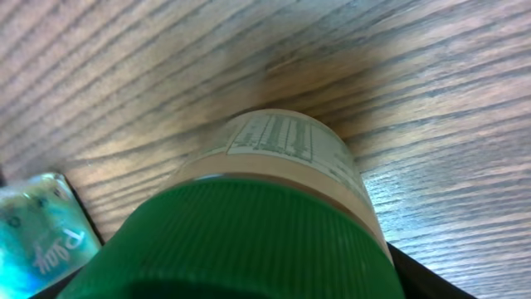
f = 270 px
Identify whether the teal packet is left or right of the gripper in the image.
left
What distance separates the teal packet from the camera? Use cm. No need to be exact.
around 12 cm
